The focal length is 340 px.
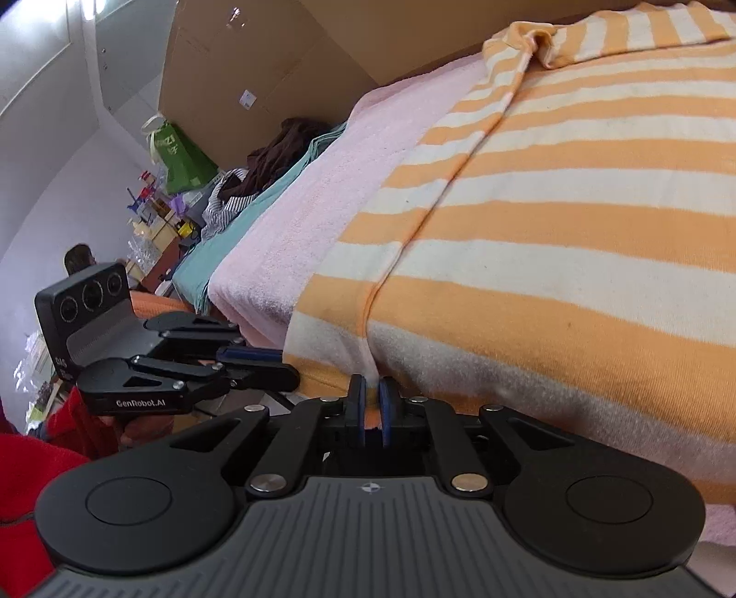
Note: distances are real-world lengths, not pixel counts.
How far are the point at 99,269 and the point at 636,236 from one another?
32.3cm

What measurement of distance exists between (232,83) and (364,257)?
86.3cm

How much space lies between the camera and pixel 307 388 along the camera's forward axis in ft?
0.66

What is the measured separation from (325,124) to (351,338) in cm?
73.3

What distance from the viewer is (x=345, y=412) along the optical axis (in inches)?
3.99

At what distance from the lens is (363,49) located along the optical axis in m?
0.48

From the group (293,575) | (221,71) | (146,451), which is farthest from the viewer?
(221,71)

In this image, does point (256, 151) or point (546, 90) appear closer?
point (546, 90)

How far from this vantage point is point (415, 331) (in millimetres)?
138

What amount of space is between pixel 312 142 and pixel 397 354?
0.56 meters

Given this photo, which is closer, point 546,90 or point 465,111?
point 546,90

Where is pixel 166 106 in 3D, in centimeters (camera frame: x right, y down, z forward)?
(-81.2, -75.5, 100.3)

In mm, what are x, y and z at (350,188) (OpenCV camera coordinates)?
(-22, -108, 319)

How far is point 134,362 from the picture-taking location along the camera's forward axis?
187mm

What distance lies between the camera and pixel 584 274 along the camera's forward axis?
0.10 m

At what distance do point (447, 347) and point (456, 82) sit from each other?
381 millimetres

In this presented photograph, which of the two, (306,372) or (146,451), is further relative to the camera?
(306,372)

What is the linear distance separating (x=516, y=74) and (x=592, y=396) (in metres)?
0.27

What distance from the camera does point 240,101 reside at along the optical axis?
0.80m

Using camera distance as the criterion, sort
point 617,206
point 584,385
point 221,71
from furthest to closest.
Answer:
point 221,71, point 617,206, point 584,385

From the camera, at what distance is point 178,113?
1.02 m

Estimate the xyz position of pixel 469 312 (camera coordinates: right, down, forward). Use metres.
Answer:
(0.036, 0.005, 0.124)

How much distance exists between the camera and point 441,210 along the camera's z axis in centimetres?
17.8
